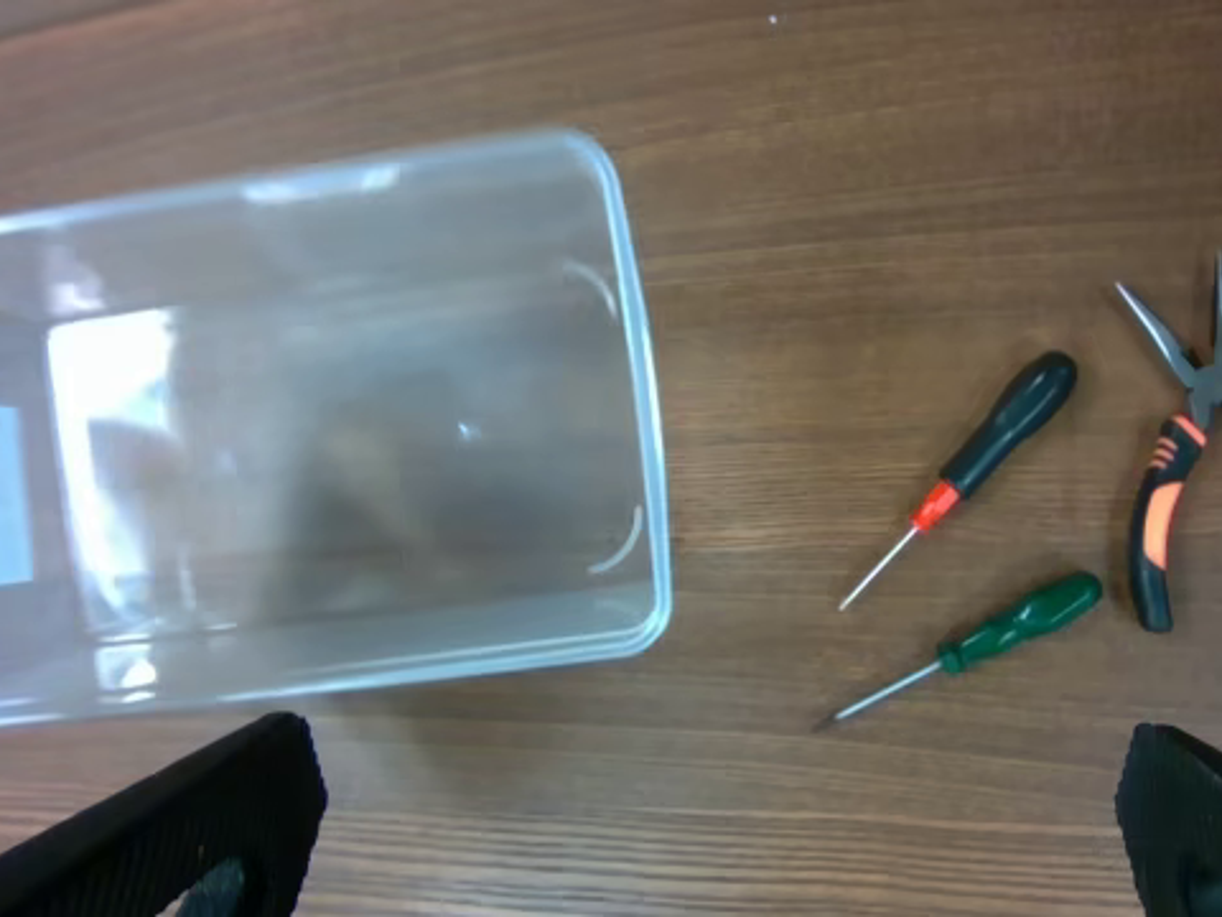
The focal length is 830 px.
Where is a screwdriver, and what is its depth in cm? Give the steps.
Position in the image: (1067, 597)
Edge pixels: (814, 727), (1101, 583)
Apparent span = sqrt((1101 - 814)**2 + (727 - 583)**2) = 321 px
Actual span ~ 13.8 cm
Depth = focal length * actual span / apparent span = 830 * 13.8 / 321 = 35.7 cm
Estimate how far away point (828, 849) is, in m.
0.363
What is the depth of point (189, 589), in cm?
45.6
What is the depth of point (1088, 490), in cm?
36.4
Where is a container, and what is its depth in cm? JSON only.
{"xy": [286, 393], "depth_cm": 45.1}
